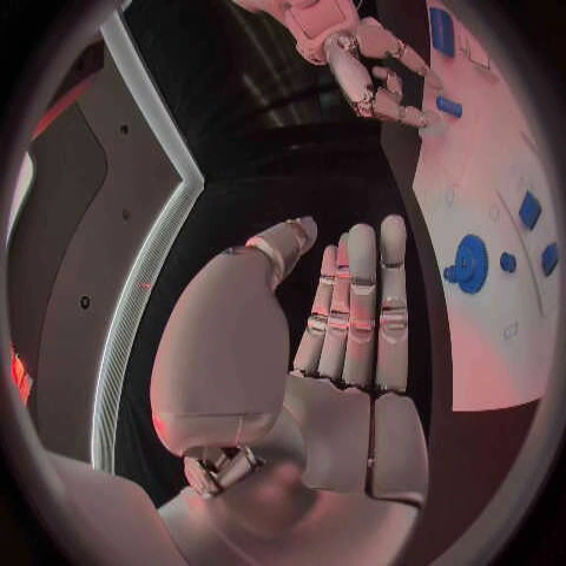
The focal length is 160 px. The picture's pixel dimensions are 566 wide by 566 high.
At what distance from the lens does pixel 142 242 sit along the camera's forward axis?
3.245ft

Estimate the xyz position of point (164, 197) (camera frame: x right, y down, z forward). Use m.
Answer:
(-1.022, -0.590, 1.065)

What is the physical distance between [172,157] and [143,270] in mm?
787

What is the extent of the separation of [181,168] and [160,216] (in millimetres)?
377

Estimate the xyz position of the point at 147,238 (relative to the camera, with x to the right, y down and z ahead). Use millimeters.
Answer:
(-1132, -301, 1025)

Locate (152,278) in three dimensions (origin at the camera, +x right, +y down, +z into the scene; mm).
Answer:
(-1048, -34, 1022)

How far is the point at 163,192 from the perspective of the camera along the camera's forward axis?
104.5cm

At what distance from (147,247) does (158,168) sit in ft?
1.748

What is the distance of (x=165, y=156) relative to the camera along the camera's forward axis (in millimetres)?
957

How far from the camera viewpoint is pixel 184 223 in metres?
1.184

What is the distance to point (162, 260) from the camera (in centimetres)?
107.9

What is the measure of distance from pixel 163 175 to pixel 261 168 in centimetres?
85.4

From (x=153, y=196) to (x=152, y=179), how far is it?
11.2 cm

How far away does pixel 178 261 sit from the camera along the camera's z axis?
3.334 ft

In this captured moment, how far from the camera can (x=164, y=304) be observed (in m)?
0.917

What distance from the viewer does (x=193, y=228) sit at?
1088 mm

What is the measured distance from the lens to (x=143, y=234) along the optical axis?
985mm
